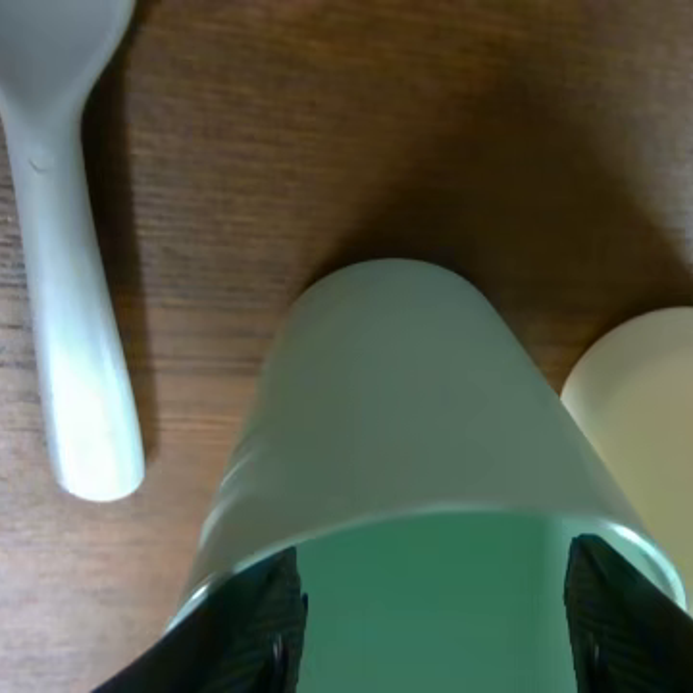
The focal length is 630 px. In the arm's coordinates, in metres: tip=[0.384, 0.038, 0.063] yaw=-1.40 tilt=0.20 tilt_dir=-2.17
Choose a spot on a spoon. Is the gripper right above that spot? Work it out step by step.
Spoon: pixel (39, 45)
Going straight down, the gripper lands at: (396, 319)
Error right in the picture: about -0.061 m
Error up in the picture: about 0.063 m
Picture right, in the arm's axes = (cos(yaw), sin(yaw)) = (cos(-1.40), sin(-1.40)) = (0.170, -0.985)
Picture up, in the arm's axes = (-sin(yaw), cos(yaw)) = (0.985, 0.170)
Move = error right * picture right + error up * picture up = -0.061 * (0.170, -0.985) + 0.063 * (0.985, 0.170) = (0.052, 0.071) m
Goal = tip + move = (0.384, 0.038) + (0.052, 0.071) = (0.436, 0.109) m
Length of the move = sqrt(0.052^2 + 0.071^2) = 0.088 m
Lined up (within 0.02 m)? 0.088 >= 0.02, so no
